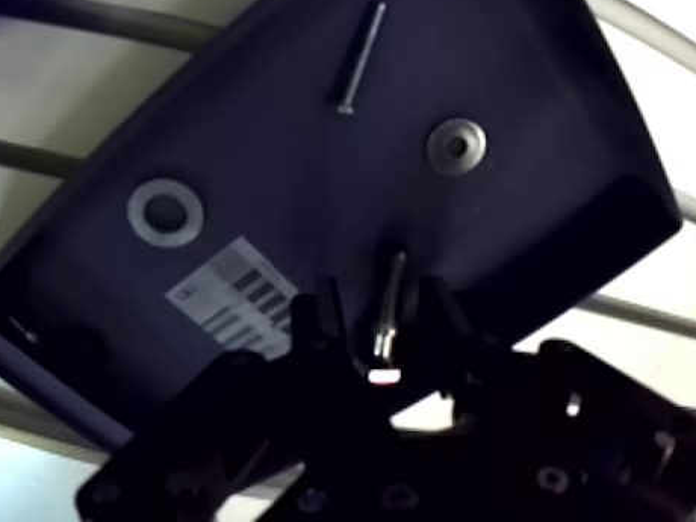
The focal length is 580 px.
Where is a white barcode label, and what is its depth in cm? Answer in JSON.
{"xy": [236, 294], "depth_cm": 19.1}
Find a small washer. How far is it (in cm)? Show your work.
Location: (173, 232)
Edges: (127, 213), (203, 213)
Apparent span = 203 - 127 = 76 px
Physical span ~ 2.3 cm
Depth = focal length * physical span / apparent span = 580 * 2.3 / 76 = 17.6 cm
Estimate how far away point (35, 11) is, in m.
0.15
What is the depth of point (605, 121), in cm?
15.4
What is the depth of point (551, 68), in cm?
14.9
